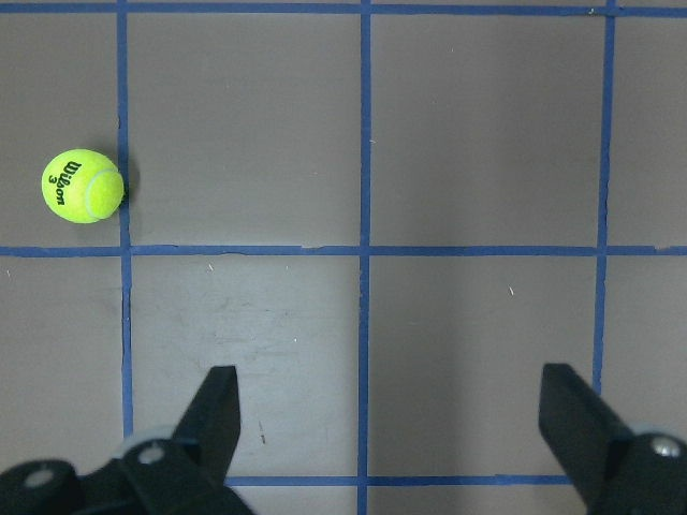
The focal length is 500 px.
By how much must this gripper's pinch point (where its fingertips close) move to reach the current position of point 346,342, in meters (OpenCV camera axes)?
(-0.018, 0.050, 0.350)

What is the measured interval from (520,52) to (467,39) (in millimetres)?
54

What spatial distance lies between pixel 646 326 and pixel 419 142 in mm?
300

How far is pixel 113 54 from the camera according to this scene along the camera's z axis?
491mm

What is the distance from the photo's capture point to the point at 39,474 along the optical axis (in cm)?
9.1

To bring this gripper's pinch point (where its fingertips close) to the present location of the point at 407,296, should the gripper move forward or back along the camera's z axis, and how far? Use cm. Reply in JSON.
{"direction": "forward", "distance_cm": 34.8}

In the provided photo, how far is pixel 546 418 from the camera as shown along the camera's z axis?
0.139 m

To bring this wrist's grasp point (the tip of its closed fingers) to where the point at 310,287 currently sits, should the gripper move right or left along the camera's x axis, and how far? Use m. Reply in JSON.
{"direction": "left", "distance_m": 0.053}

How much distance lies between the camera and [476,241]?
1.659ft

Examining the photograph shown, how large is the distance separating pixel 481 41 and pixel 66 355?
0.521 m

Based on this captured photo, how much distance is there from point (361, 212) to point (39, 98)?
33.6 centimetres

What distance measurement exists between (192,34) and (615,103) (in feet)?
1.392

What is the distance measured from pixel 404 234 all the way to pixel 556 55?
0.233m

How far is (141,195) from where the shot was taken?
49.9cm

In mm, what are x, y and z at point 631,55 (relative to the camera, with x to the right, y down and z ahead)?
(278, -200, 498)

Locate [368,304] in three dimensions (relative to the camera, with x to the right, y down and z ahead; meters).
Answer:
(0.016, 0.049, 0.507)

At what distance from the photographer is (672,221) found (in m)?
0.507

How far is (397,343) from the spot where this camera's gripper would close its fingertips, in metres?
0.356

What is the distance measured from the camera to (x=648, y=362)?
514 millimetres

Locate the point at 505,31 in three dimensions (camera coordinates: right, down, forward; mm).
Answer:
(151, -221, 495)

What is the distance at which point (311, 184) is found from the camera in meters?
0.500

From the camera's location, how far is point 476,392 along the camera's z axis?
0.513 m
